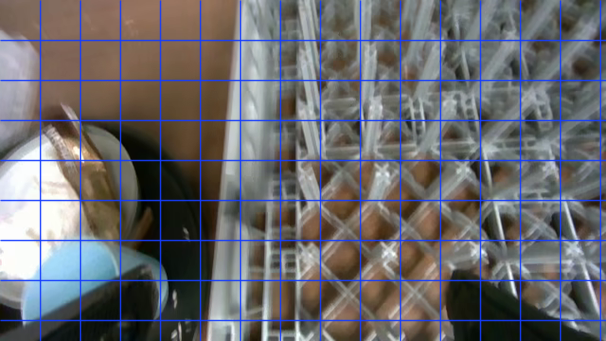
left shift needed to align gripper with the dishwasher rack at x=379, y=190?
No
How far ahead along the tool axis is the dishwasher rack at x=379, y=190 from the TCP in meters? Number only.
0.148
